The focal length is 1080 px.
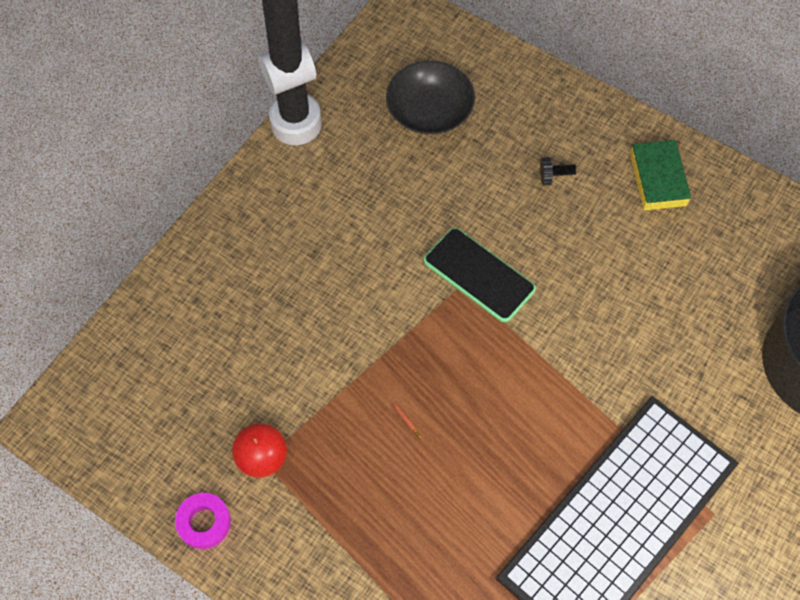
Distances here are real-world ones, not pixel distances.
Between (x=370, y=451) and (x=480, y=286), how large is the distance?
0.262 m

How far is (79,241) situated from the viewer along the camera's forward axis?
215.2 centimetres

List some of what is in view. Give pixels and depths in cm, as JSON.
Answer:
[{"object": "keyboard", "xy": [621, 512], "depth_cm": 126.7}, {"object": "bowl", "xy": [430, 97], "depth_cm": 154.4}]

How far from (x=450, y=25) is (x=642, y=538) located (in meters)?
0.799

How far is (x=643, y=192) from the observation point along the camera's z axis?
57.41 inches

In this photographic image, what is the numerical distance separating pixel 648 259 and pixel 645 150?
15.8 cm

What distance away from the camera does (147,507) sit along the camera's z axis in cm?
129.4

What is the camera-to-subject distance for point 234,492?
4.268ft

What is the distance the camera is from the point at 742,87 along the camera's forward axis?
2.302 m

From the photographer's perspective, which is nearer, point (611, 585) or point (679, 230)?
point (611, 585)

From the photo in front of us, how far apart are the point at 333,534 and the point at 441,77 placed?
67.0 centimetres

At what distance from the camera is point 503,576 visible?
1.239 meters

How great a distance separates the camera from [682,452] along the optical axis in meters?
1.298

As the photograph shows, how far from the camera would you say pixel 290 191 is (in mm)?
1483

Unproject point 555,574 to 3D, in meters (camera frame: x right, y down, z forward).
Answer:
(0.179, 0.315, 1.237)

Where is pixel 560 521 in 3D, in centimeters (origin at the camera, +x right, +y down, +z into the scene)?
(18.8, 26.0, 126.3)

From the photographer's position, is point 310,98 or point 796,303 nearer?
point 796,303

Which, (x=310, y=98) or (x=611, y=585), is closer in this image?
(x=611, y=585)
